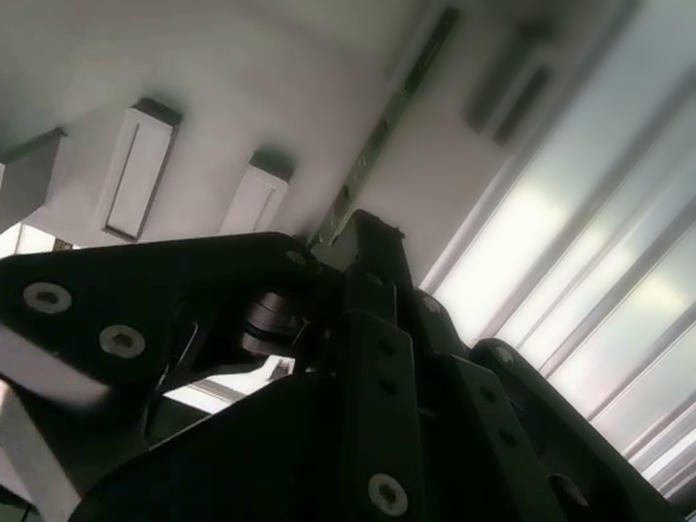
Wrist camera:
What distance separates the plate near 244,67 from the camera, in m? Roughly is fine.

0.19

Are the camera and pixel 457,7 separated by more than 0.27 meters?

no

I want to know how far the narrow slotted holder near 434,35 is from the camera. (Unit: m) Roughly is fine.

0.17

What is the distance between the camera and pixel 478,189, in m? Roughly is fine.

0.21

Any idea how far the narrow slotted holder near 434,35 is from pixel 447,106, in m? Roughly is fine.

0.03

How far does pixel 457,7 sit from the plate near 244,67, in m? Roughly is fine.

0.08

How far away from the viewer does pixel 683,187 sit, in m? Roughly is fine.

0.22

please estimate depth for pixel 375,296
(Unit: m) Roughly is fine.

0.12

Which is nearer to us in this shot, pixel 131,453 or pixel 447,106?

pixel 131,453

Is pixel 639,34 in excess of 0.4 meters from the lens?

no

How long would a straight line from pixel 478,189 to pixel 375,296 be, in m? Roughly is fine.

0.11

